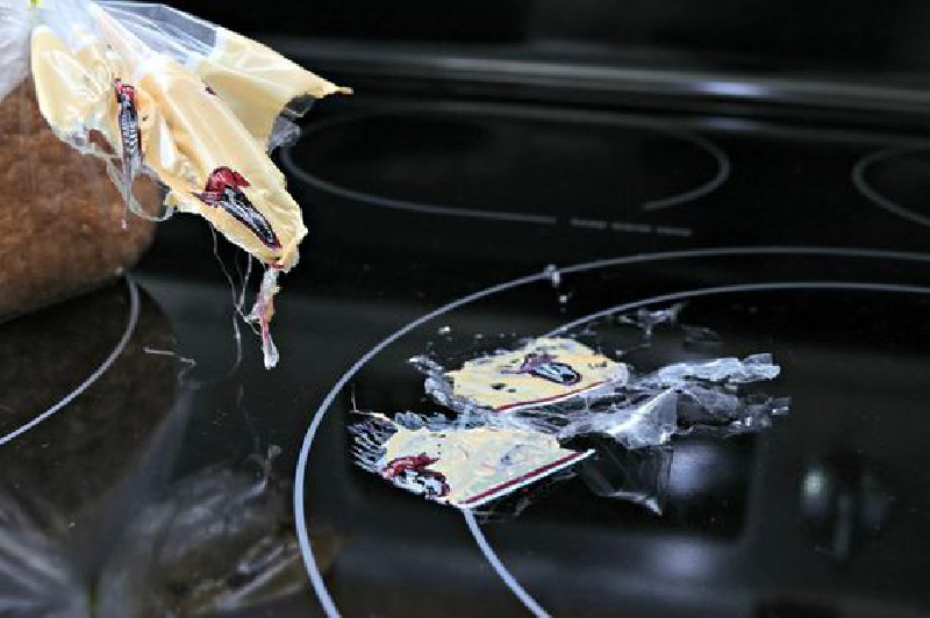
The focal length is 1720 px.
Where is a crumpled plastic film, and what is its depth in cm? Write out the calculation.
Pixel: (566, 417)
Edge pixels: (353, 448), (779, 375)
Size in the image = sqrt((779 - 353)^2 + (448 - 375)^2) = 432 px
Physical size: about 11.0 cm
Distance from the camera = focal length * physical size / size in the image = 1720 * 11.0 / 432 = 43.8 cm
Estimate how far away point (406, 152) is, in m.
0.645
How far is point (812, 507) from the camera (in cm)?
41.1
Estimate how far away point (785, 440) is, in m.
0.437
